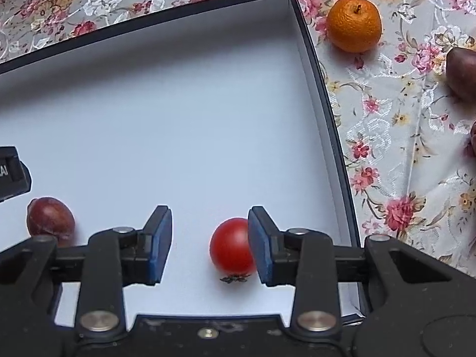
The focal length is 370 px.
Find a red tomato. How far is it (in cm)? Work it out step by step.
Pixel: (229, 247)
Edge pixels: (225, 220), (234, 275)
Apparent size = √((234 - 225)² + (275 - 220)²) = 56 px
True size ≈ 3.3 cm
Depth = focal length × true size / apparent size = 370 × 3.3 / 56 = 21.8 cm
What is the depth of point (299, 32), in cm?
23.4
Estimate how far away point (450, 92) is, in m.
0.229
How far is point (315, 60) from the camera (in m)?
0.214
